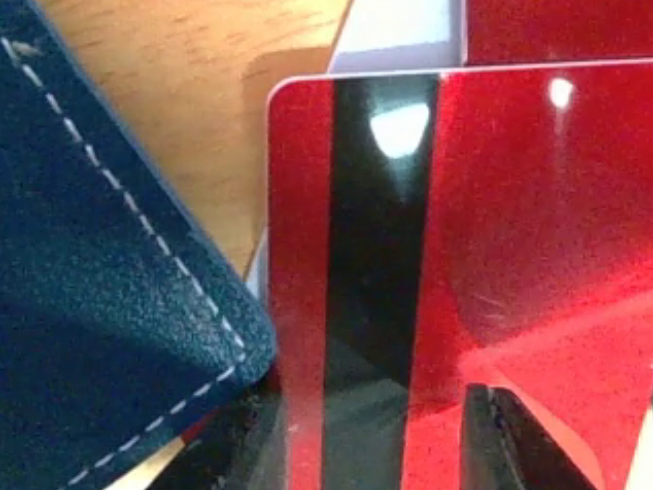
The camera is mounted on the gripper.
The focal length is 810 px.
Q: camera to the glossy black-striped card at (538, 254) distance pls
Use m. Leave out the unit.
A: 0.096
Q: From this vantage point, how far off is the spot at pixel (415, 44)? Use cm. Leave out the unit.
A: 7.9
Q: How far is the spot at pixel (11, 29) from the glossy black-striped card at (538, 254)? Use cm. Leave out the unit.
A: 6.3
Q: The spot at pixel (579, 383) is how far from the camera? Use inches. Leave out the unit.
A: 4.4
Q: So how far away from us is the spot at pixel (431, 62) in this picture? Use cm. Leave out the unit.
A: 8.1
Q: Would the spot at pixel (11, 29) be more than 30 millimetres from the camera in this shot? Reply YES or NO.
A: YES
